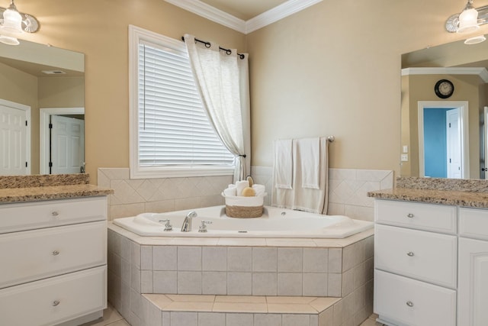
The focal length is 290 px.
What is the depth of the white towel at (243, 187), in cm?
292.6
